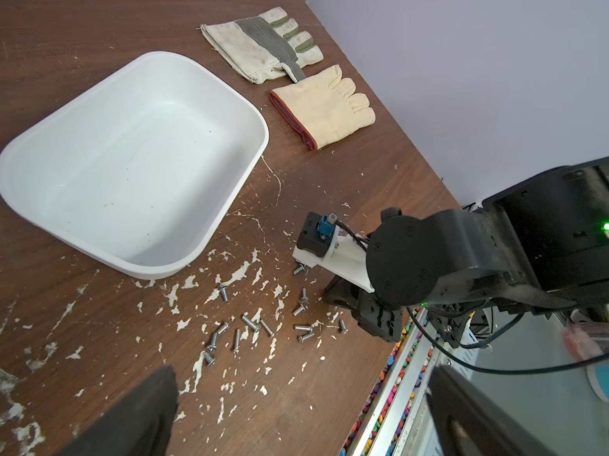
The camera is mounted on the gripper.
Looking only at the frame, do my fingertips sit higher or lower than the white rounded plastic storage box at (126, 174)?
lower
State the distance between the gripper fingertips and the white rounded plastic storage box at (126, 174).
29.8 cm
